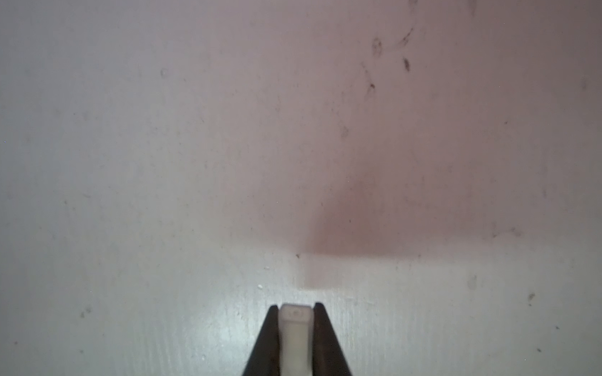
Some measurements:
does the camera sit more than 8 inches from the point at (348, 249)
no
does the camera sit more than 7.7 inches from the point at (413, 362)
no
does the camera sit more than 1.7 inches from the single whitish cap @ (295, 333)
yes
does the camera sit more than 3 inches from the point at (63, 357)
yes
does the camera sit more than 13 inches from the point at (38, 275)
no
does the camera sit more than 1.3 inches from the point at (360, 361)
yes
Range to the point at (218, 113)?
4.7 inches
